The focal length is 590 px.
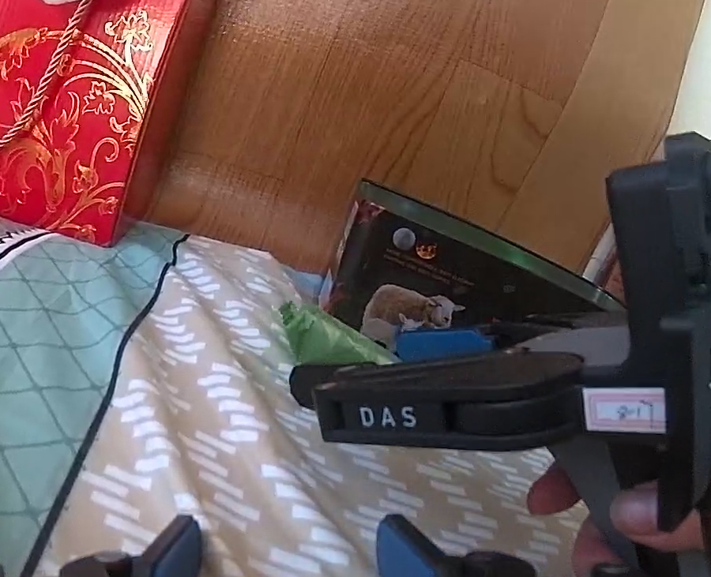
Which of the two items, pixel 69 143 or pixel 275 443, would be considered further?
pixel 69 143

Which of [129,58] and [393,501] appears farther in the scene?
[129,58]

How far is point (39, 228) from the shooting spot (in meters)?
0.325

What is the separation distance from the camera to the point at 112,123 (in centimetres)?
30.9

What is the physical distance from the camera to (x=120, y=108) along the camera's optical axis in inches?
12.09

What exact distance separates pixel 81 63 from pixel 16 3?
5.8 cm

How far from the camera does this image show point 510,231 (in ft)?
1.569

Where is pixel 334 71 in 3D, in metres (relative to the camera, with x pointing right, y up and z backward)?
(-0.012, 0.160, -0.412)

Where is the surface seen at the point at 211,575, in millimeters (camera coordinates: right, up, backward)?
(-38, -75, -138)

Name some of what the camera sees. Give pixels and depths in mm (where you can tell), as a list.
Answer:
- tin [441,275]: 296 mm
- wooden headboard [441,47]: 406 mm
- green packet [331,334]
- red biscuit gift box [23,70]: 285 mm

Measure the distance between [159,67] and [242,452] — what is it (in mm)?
224

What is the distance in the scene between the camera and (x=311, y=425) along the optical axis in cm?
23.7

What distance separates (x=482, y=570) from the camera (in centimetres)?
9.6

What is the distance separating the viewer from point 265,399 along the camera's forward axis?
0.775 feet

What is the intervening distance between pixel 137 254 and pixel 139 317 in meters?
0.087

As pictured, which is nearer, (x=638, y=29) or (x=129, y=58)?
(x=129, y=58)

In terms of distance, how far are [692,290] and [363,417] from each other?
0.083 m

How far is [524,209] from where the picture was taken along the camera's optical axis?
0.468 m
